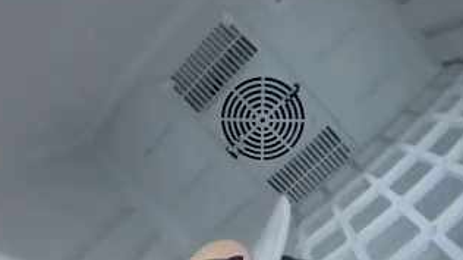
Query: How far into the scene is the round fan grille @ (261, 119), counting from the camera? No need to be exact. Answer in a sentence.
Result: The round fan grille @ (261, 119) is at a depth of 21 cm.
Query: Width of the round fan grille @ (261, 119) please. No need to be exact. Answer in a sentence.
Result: Edge to edge, the round fan grille @ (261, 119) spans 8 cm.
